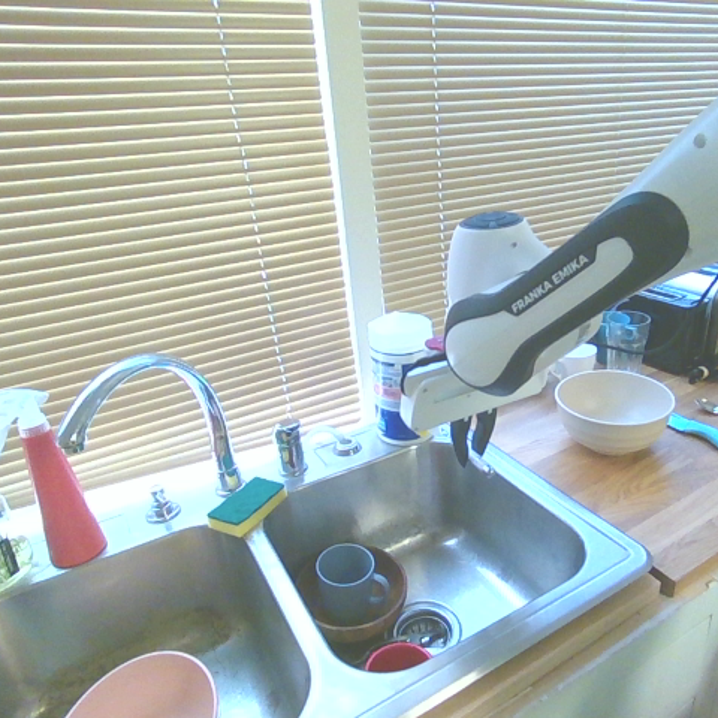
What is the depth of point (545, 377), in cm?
77.0
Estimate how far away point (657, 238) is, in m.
0.41
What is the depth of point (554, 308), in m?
0.47
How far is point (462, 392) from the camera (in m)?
0.72
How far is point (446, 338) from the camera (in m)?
0.56
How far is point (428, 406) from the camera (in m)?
0.70
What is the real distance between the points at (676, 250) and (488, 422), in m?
0.41
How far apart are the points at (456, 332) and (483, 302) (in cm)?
4.0
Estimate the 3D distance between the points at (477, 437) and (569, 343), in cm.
26.5
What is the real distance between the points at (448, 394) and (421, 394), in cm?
4.0
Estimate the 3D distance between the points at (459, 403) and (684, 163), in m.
0.39
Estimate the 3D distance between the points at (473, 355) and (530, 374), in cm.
5.7
